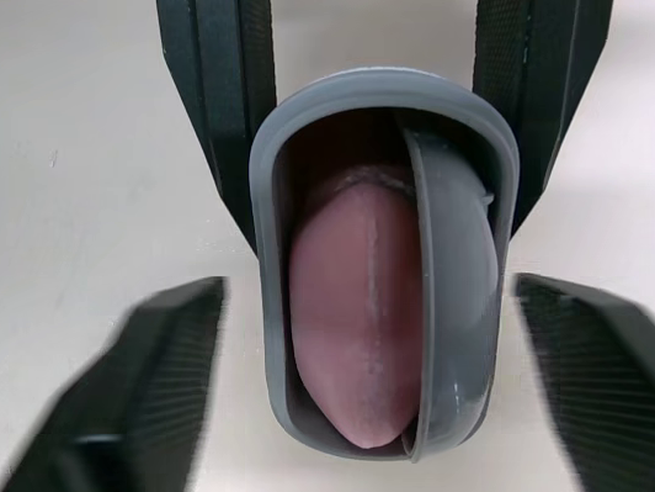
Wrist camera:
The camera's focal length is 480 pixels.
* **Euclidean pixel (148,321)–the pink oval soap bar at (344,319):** 3.0 centimetres
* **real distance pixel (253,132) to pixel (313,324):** 3.3 centimetres
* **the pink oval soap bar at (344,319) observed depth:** 7.1 centimetres
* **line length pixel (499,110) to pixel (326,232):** 4.3 centimetres
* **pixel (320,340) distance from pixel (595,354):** 4.2 centimetres
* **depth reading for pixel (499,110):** 9.0 centimetres
